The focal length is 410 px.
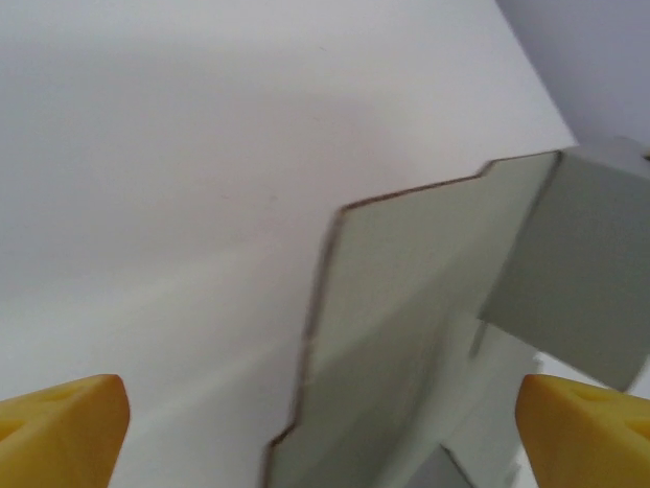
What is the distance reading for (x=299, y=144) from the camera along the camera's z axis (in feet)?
1.05

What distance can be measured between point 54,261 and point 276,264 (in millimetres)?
126

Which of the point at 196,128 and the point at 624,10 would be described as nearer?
the point at 196,128

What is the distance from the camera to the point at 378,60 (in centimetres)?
40.9

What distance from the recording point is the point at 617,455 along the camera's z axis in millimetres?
65

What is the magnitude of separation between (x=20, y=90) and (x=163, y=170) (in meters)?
0.09

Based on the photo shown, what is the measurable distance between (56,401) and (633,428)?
10.3 centimetres

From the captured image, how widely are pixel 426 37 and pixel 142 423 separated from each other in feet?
1.56

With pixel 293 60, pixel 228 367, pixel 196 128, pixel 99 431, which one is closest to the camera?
pixel 99 431

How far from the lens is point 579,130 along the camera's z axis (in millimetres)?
622

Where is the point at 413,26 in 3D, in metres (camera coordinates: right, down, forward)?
(0.101, -0.248, 0.466)

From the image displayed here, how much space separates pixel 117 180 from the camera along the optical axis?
0.778 feet

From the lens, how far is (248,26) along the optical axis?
1.087 ft

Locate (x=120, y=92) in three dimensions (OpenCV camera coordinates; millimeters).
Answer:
(-129, -96, 256)

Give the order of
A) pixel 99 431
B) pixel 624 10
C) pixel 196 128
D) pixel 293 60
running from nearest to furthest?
pixel 99 431
pixel 196 128
pixel 293 60
pixel 624 10

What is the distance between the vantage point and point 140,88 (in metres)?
0.26

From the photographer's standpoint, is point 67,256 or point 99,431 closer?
point 99,431

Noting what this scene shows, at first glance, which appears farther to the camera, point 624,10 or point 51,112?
point 624,10

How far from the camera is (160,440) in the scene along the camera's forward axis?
207 mm

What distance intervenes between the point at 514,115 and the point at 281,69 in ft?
1.10

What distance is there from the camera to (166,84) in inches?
10.82

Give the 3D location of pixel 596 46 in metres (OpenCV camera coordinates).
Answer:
(0.383, -0.278, 0.577)

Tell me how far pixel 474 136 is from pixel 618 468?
43.8 cm
